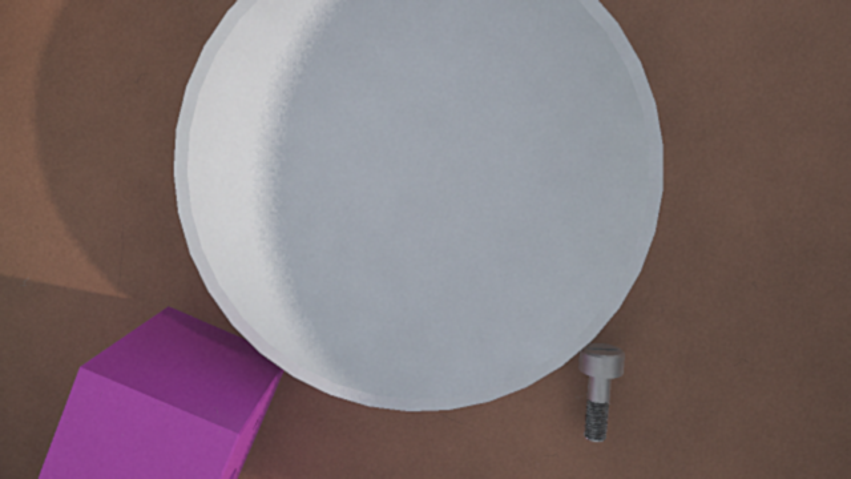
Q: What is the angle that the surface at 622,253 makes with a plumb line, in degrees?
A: 21
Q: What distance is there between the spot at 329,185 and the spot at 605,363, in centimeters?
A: 8.3
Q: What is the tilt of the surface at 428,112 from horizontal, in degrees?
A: 0
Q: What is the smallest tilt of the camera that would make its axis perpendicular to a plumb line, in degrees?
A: 80
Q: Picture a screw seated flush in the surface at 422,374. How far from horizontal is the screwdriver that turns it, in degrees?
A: 33
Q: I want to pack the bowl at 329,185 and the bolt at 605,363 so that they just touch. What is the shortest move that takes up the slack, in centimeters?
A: 1.5
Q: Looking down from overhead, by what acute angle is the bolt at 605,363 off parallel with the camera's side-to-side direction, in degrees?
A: 88
